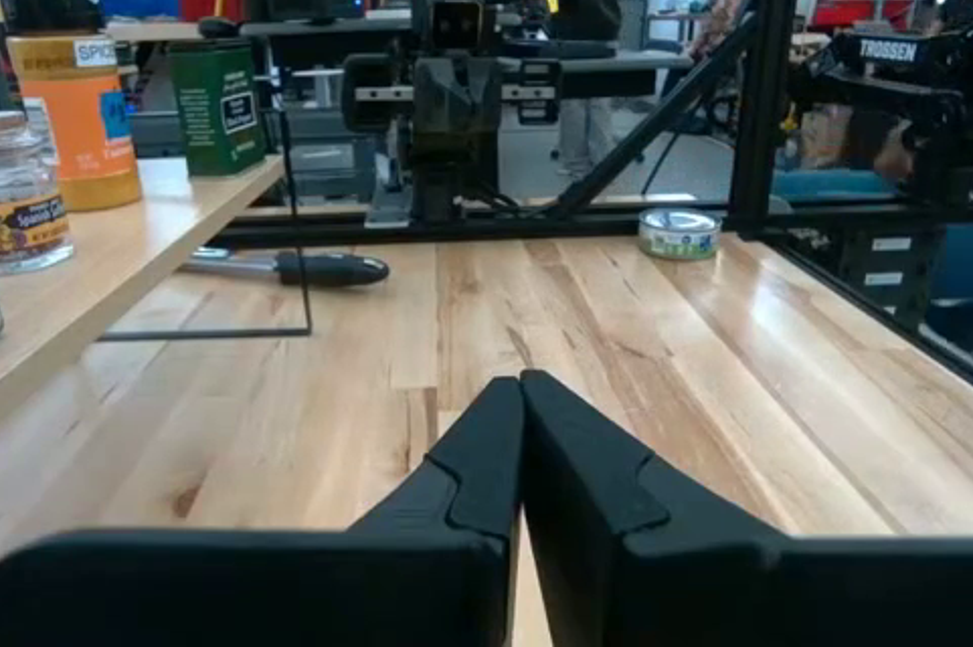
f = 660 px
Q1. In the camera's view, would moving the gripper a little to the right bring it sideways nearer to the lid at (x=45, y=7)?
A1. No

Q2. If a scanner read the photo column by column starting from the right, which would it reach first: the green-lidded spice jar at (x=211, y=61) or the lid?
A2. The green-lidded spice jar

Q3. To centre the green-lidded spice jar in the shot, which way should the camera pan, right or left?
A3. Left

